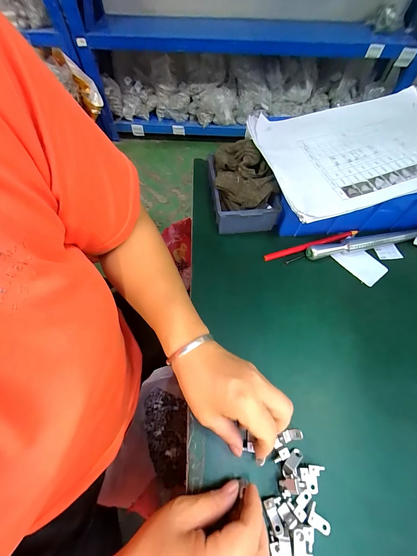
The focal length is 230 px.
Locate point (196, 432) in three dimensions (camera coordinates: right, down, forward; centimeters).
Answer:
(-1.3, 16.6, 24.9)

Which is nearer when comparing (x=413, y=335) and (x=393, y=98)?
(x=413, y=335)

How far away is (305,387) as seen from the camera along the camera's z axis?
0.913 feet

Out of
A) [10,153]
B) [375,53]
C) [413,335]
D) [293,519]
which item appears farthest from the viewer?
[375,53]

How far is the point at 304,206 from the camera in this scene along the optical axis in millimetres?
287

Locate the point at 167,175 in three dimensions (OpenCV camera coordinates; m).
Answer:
(-0.304, -0.758, 1.714)

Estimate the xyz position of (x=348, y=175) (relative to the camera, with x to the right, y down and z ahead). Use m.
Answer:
(0.192, -0.141, 0.318)

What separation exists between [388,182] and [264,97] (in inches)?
71.54

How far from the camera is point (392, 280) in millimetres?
348

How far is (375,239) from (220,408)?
34.1cm

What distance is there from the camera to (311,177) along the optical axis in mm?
320

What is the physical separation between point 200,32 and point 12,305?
2.085 m

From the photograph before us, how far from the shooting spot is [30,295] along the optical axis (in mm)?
139

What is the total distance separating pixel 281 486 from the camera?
0.726 ft

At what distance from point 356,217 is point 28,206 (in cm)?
40.7

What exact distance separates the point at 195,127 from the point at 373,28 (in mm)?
1230

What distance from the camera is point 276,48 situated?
154.8cm

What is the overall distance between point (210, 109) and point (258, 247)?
1972 mm

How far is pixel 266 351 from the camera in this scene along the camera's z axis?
0.301 m

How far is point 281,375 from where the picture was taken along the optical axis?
0.288 m

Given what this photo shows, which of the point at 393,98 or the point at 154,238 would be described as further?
the point at 393,98

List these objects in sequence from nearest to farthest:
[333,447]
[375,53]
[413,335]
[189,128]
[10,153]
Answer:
[10,153] → [333,447] → [413,335] → [375,53] → [189,128]

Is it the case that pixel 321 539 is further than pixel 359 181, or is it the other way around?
pixel 359 181
